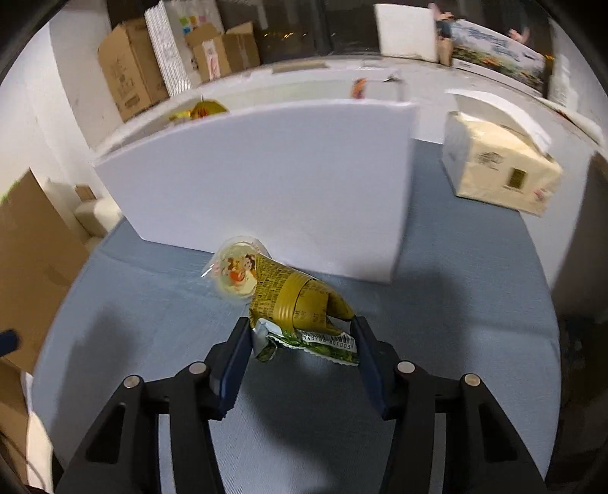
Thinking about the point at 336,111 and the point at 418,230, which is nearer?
the point at 336,111

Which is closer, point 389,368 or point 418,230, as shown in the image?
point 389,368

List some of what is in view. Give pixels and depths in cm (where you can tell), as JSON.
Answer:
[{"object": "olive-yellow snack packet", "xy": [300, 304], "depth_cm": 10.5}, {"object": "tissue box", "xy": [498, 167]}, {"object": "jelly cup", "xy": [234, 276], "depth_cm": 15.1}, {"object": "green packet", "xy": [319, 344], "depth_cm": 10.3}]

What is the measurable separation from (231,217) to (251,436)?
139 mm

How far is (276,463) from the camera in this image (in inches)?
3.74

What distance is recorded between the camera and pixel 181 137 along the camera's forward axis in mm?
103

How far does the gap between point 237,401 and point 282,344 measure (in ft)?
0.16

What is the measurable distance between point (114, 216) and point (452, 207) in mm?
925

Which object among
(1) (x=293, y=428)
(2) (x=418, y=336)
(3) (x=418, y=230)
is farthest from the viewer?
(3) (x=418, y=230)

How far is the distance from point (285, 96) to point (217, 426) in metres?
0.34

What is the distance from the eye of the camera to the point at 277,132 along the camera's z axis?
0.290 feet

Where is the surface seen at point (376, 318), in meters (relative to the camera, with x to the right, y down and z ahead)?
(0.049, 0.036, 0.143)

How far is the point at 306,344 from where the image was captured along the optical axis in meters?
0.10

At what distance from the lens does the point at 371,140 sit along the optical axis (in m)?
0.08

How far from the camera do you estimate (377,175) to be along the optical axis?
0.298 feet

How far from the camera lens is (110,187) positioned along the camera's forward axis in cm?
17.3

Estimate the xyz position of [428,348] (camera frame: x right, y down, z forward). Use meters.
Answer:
(0.080, 0.053, 0.122)

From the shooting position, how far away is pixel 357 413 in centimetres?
10.8
